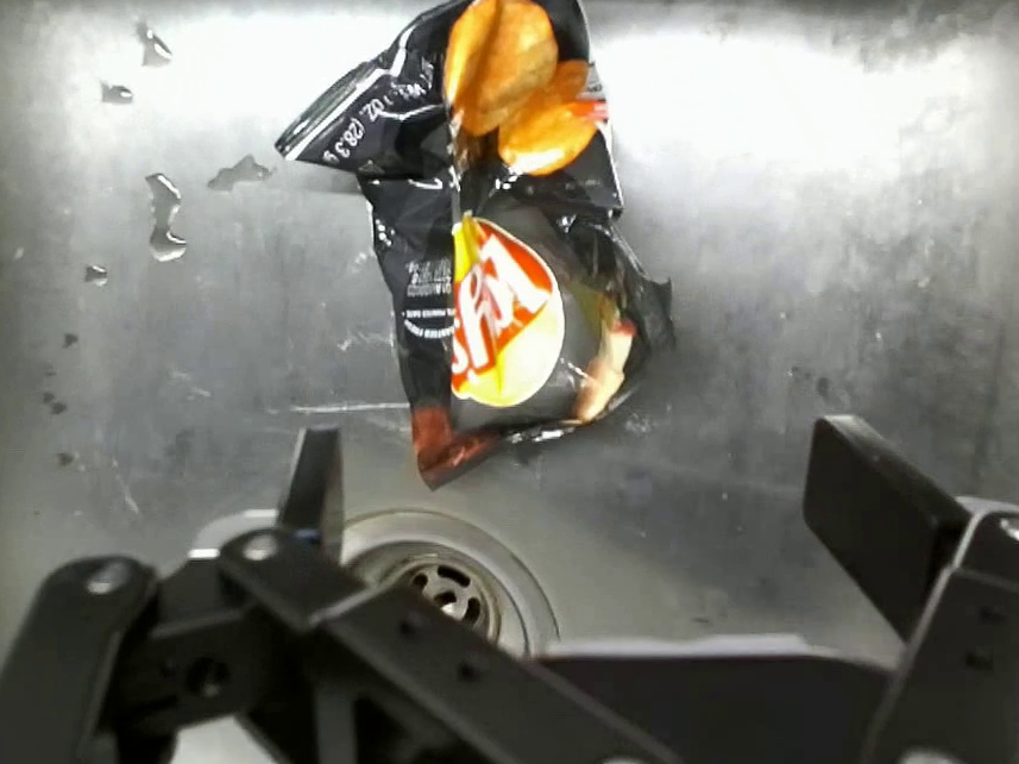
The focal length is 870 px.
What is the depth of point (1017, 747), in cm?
7.0
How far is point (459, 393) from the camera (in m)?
0.290
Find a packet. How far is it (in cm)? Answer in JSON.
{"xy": [465, 127], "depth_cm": 26.6}
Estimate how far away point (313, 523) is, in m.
0.123
